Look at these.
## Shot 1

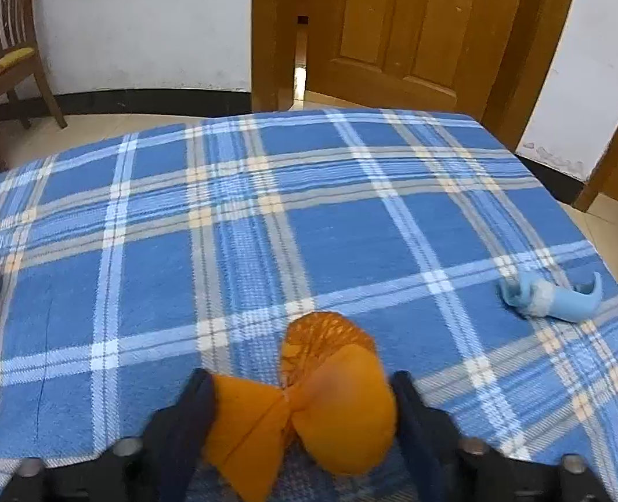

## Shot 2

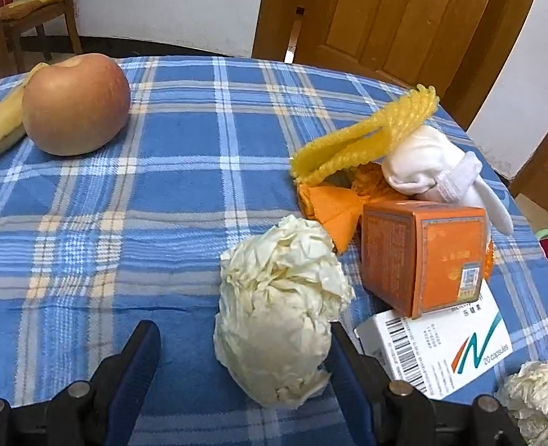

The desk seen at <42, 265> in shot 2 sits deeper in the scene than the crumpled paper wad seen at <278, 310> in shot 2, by 0.032 m.
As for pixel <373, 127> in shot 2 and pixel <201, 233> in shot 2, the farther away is pixel <201, 233> in shot 2.
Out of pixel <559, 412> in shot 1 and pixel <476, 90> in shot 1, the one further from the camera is pixel <476, 90> in shot 1.
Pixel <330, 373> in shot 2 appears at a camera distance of 0.102 m.
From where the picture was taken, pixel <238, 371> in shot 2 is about 0.099 m away.
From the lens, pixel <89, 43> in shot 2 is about 1.360 m away.
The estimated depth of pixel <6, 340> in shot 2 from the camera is 0.098 m.
